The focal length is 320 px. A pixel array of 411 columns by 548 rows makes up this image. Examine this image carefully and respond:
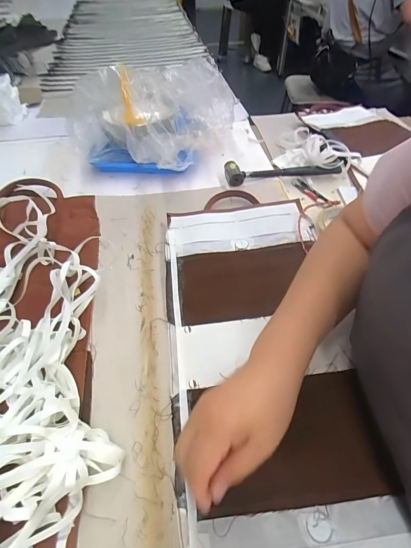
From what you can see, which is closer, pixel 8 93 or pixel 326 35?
pixel 8 93

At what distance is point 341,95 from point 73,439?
5.973 ft

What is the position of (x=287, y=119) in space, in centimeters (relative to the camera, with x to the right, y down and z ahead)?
(22.3, -41.9, 86.3)

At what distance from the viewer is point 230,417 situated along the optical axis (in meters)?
0.245

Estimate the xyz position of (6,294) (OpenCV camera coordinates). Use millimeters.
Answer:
(-273, 28, 438)

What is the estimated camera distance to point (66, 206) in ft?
1.891

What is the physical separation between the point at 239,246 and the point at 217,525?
0.357 meters

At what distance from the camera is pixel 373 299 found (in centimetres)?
27.5

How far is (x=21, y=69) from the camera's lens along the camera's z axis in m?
1.060

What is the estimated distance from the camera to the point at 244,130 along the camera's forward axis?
77.6 centimetres

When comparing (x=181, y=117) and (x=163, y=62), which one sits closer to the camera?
(x=181, y=117)

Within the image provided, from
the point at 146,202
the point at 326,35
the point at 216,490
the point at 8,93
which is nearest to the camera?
the point at 216,490

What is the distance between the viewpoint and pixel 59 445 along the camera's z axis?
287 mm

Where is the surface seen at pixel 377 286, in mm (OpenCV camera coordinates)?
(143, 11, 266)

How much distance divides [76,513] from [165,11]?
7.095 feet

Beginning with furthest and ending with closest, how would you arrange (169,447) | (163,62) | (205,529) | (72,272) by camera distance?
(163,62) → (72,272) → (169,447) → (205,529)

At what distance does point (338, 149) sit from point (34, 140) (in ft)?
2.287

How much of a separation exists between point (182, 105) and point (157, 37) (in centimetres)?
111.5

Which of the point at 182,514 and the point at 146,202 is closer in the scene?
the point at 182,514

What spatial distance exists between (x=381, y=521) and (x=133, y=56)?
1.614 m

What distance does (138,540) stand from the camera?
286 mm

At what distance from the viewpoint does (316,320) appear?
0.300 m

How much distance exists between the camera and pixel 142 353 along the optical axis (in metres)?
0.402
